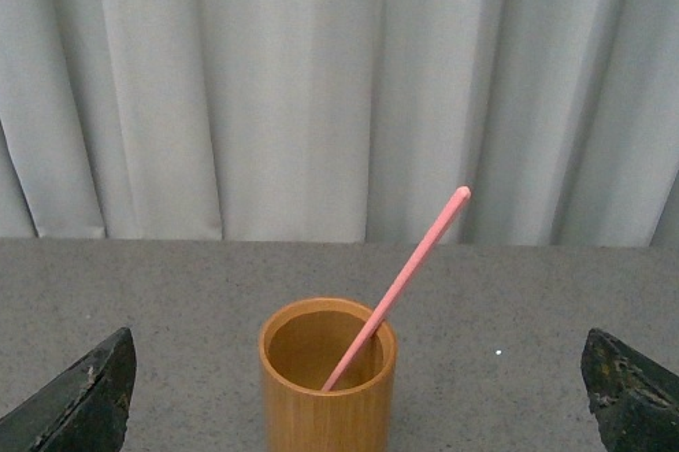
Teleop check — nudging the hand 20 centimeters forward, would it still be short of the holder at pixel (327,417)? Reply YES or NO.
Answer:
NO
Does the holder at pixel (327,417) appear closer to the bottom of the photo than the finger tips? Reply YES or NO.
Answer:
YES
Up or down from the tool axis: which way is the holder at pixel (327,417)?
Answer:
down
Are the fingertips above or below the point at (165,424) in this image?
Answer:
above
